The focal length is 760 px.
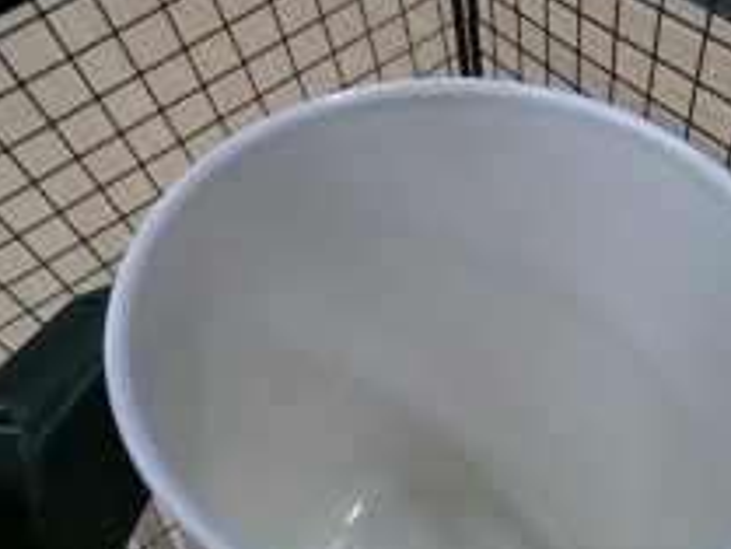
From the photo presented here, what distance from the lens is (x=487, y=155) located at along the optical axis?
0.087m

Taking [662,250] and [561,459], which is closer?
[662,250]

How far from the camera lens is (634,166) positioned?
0.079m

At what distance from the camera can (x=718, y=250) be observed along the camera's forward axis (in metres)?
0.076

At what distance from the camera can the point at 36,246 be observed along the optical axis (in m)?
0.330

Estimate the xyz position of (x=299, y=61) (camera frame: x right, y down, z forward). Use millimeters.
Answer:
(-32, -104, 369)

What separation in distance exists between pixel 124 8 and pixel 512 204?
1.308 ft

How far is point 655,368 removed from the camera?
89 mm

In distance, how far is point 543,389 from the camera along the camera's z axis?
106mm

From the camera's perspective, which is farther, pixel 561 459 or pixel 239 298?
pixel 561 459

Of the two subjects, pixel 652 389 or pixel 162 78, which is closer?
pixel 652 389

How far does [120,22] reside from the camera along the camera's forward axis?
0.422 metres

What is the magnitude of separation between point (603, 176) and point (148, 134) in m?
0.312

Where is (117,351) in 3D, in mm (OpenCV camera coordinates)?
(-21, 7, 65)

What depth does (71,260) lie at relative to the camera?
32.1 cm

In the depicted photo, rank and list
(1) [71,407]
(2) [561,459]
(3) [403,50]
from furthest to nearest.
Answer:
(3) [403,50], (2) [561,459], (1) [71,407]

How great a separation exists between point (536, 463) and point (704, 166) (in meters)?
0.059

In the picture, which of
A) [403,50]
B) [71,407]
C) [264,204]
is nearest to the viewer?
[71,407]

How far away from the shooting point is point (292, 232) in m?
0.090

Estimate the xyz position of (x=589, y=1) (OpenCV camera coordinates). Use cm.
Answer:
(10.4, -12.7, 35.1)

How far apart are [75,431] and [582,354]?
6.2 cm

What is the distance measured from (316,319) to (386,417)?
2.8 centimetres
